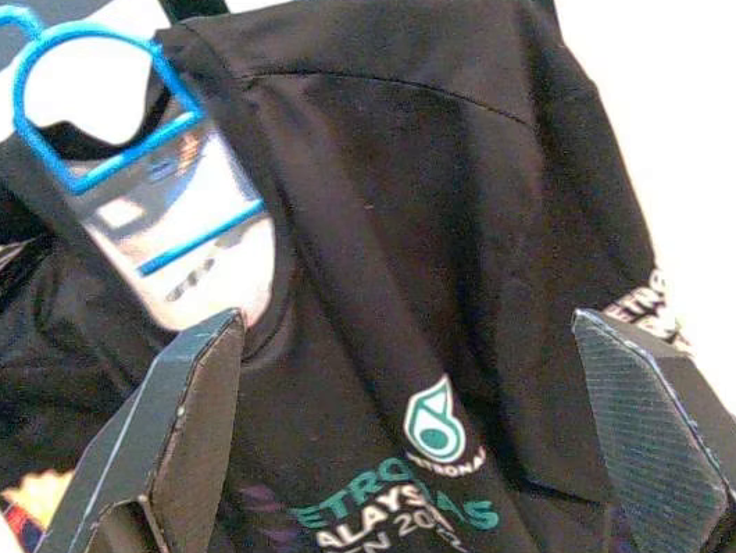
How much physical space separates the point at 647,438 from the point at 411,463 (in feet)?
0.86

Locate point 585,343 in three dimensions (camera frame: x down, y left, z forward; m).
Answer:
(0.013, -0.042, 0.110)

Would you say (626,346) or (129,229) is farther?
(129,229)

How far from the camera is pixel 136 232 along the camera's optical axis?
0.28 metres

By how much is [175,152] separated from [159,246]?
1.94 inches

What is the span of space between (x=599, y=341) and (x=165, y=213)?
0.23 metres

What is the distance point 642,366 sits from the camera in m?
0.09

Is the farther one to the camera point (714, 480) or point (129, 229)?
point (129, 229)

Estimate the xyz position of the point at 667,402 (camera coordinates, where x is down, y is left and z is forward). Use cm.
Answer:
(1.8, -4.3, 8.1)

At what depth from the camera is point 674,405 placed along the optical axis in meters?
0.08

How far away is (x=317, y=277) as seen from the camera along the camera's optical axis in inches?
10.55

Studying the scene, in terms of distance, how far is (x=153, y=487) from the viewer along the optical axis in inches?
2.81

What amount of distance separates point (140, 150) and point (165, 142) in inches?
0.47

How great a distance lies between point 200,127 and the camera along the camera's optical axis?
0.26 metres

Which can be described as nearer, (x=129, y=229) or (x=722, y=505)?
(x=722, y=505)

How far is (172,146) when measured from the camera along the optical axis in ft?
0.86

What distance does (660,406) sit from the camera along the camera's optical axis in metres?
0.08

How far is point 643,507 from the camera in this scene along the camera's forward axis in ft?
0.28

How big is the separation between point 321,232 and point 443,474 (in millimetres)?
168

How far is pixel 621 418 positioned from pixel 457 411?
222 mm

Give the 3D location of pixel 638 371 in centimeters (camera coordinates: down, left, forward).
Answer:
(1.5, -4.3, 8.9)
